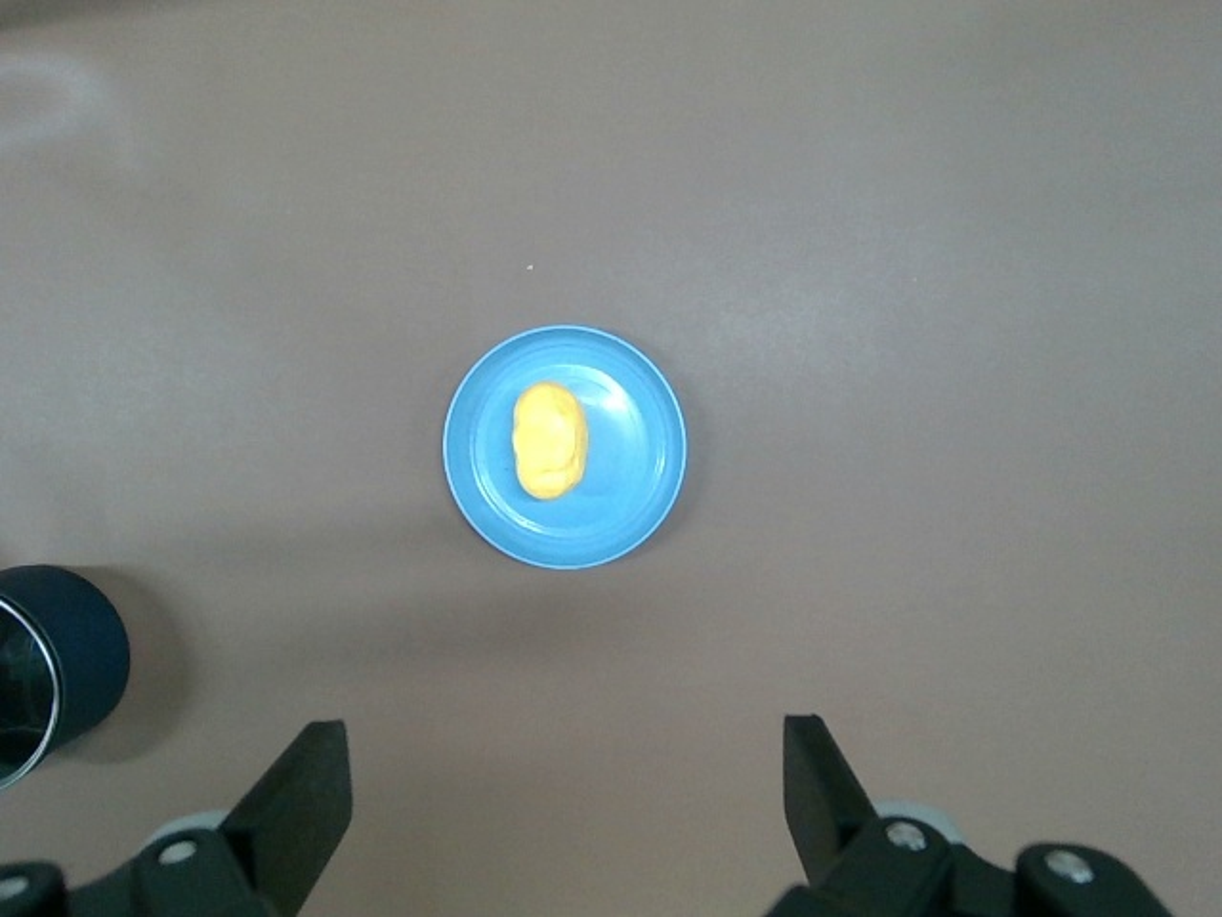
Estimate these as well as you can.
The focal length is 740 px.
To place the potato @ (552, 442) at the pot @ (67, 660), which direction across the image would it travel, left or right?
left
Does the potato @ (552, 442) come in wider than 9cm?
no
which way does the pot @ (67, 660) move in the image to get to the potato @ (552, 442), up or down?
up
